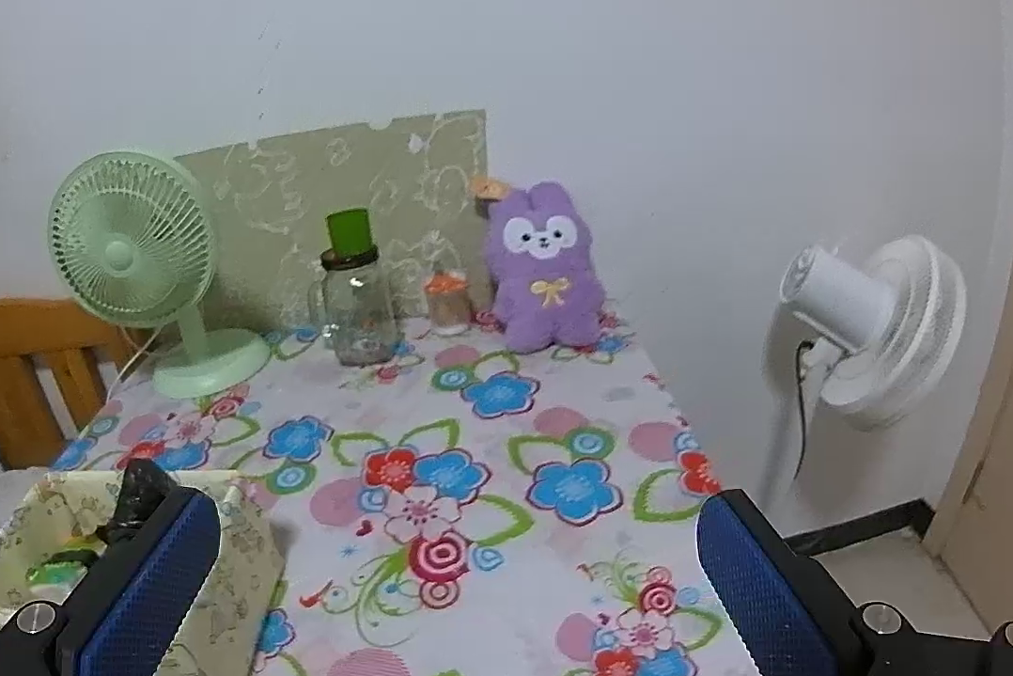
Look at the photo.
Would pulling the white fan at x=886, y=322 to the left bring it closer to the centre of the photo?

yes

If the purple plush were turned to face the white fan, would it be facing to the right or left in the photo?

right

